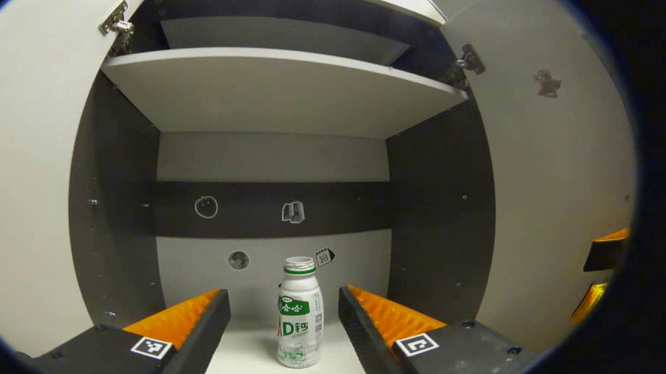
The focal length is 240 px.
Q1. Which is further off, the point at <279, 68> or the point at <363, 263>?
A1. point at <363, 263>

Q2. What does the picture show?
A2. A gripper with orange and black fingers reaches toward a white and green bottle inside an open cabinet with dark side walls.

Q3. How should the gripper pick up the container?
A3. Close the fingers gently around its sides and keep it upright, as it may be open at the top.

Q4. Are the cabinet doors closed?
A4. No, the cabinet doors are open.

